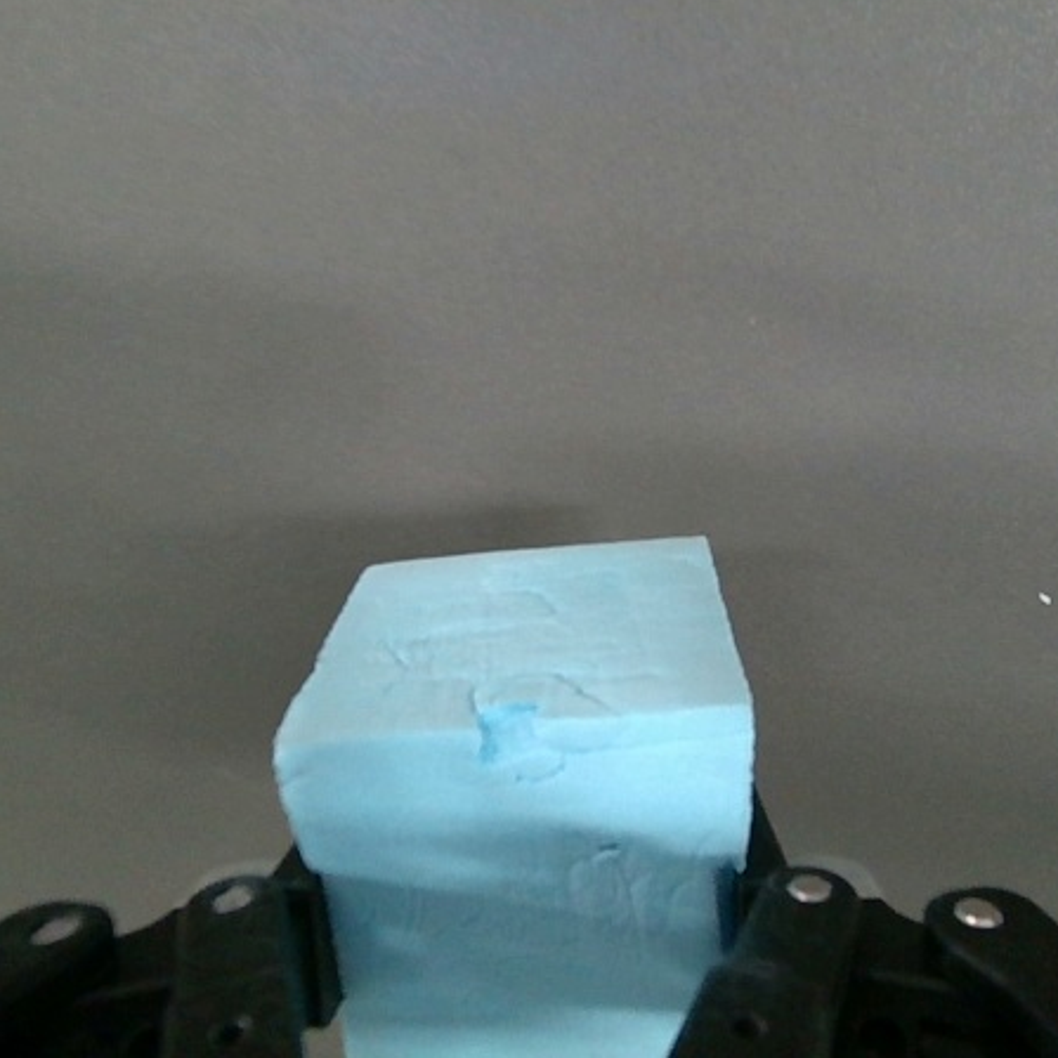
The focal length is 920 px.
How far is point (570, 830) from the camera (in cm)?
11.5
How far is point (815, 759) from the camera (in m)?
0.231
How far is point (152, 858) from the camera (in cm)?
24.2
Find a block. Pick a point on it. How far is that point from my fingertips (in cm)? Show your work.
Where the fingertips would meet: at (552, 847), depth ≈ 16.4 cm
Block: at (516, 740), depth ≈ 11.1 cm
Forward = object depth - fingertip depth = 11.1 - 16.4 = -5.3 cm
Right of the fingertips ≈ -0.1 cm
Down from the fingertips ≈ -3.3 cm
Distance = √(forward² + right² + down²) = √((-5.3)² + (-0.1)² + (-3.3)²) = 6.2 cm
